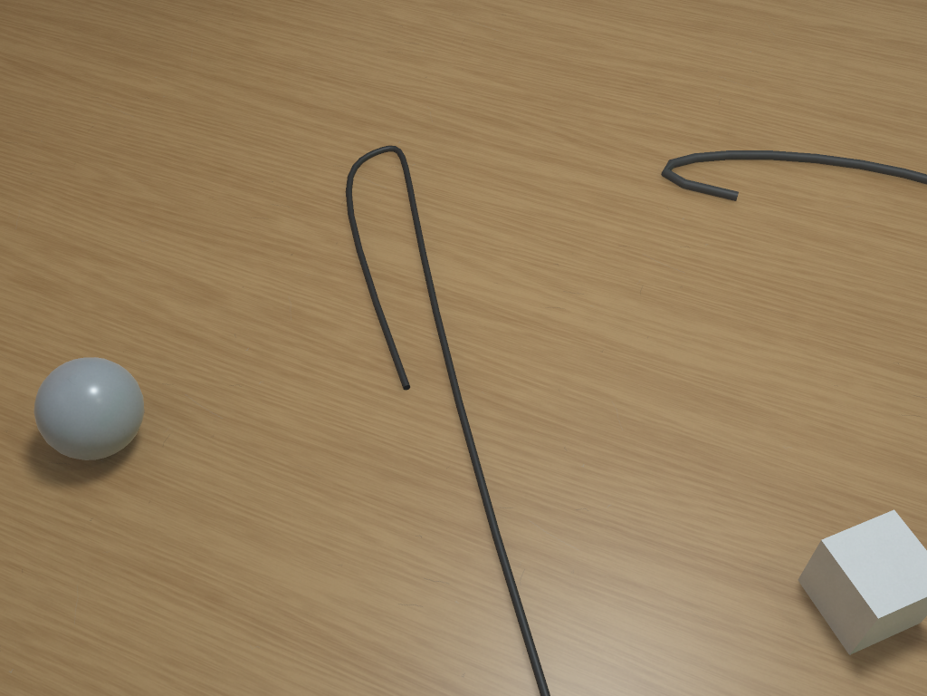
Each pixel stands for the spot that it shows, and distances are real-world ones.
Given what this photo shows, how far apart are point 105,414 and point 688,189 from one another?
0.31 meters

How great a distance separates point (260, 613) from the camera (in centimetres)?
35.7

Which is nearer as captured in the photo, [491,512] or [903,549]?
[903,549]

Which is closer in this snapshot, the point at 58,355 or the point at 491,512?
the point at 491,512

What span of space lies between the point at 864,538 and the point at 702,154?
0.816 ft

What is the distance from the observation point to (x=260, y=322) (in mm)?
450

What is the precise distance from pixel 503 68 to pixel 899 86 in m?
0.23

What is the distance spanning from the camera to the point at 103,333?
1.464 feet

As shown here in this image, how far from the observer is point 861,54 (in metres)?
0.58

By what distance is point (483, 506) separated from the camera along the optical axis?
0.38 m

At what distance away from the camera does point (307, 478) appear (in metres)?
0.40

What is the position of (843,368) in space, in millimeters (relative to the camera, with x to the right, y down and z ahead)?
(172, 9, 429)

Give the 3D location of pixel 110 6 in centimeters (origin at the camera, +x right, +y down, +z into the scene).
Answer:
(-23.3, -22.5, 62.6)

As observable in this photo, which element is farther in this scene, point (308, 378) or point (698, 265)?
point (698, 265)

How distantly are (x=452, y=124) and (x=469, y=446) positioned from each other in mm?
222

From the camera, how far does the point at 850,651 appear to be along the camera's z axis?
0.34 meters

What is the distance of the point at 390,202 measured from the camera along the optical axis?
502 mm
